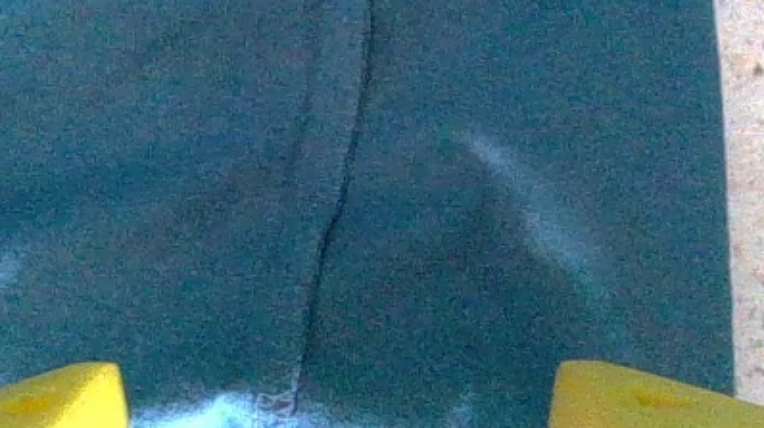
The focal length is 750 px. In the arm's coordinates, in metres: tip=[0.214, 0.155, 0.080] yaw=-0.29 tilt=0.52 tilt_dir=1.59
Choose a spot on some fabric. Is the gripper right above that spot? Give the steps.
Fabric: pixel (219, 27)
Spot straight below the gripper: (392, 297)
Gap right in the image ≈ -0.037 m
Gap up in the image ≈ 0.059 m
Image right, in the arm's axes = (cos(yaw), sin(yaw)) = (cos(-0.29), sin(-0.29)) = (0.958, -0.286)
Image up, in the arm's axes = (-sin(yaw), cos(yaw)) = (0.286, 0.958)
Move = gap right · image right + gap up · image up = -0.037 · (0.958, -0.286) + 0.059 · (0.286, 0.958) = (-0.019, 0.067) m
Goal = tip + move = (0.214, 0.155) + (-0.019, 0.067) = (0.195, 0.222) m
Length of the move = √((-0.019)² + 0.067²) = 0.070 m
Lined up (within 0.02 m)? 0.070 ≥ 0.02, so no
